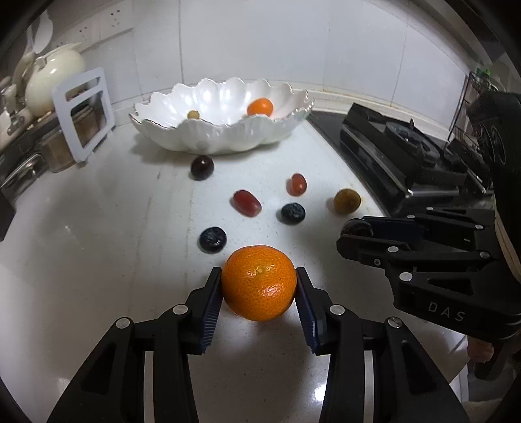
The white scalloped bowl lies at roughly 183 mm from the camera.
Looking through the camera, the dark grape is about 210 mm away.
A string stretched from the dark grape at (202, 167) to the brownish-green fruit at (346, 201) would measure 156 mm.
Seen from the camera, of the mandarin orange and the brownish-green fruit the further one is the brownish-green fruit.
